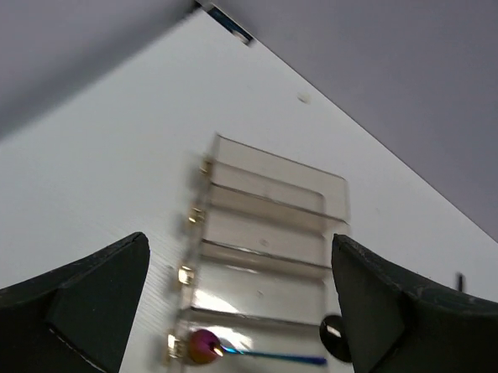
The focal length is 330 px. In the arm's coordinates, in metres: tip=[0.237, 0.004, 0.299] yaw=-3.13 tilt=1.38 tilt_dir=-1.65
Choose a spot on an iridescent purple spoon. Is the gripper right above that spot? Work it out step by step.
Iridescent purple spoon: at (205, 348)
Going straight down, the gripper lands at: (135, 320)
Gap right in the picture ≈ 0.078 m
Gap up in the picture ≈ -0.029 m
Picture right, in the arm's axes = (cos(yaw), sin(yaw)) = (cos(-3.13), sin(-3.13)) = (-1.000, -0.012)
Picture up, in the arm's axes = (-sin(yaw), cos(yaw)) = (0.012, -1.000)
Move = gap right · picture right + gap up · picture up = 0.078 · (-1.000, -0.012) + (-0.029) · (0.012, -1.000) = (-0.078, 0.028) m
New position = tip + move = (0.237, 0.004) + (-0.078, 0.028) = (0.159, 0.032) m
Length of the move = √((-0.078)² + 0.028²) = 0.083 m
Lined up (within 0.02 m)? 0.083 ≥ 0.02, so no
